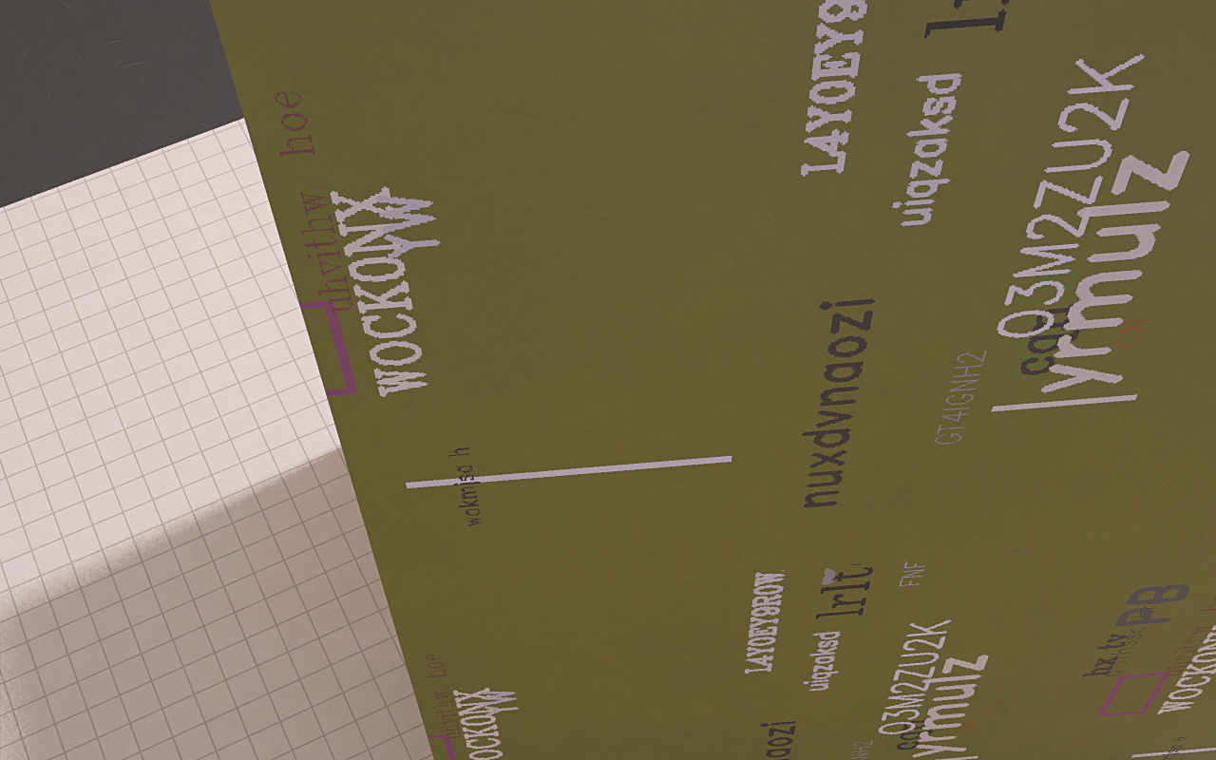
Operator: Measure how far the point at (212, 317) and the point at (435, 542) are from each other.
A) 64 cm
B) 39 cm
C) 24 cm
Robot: C)
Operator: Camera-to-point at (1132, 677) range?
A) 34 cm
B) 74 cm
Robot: A)
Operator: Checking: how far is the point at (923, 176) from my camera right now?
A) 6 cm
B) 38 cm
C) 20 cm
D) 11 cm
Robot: C)
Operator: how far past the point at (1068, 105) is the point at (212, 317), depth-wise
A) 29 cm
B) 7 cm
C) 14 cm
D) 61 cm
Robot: A)
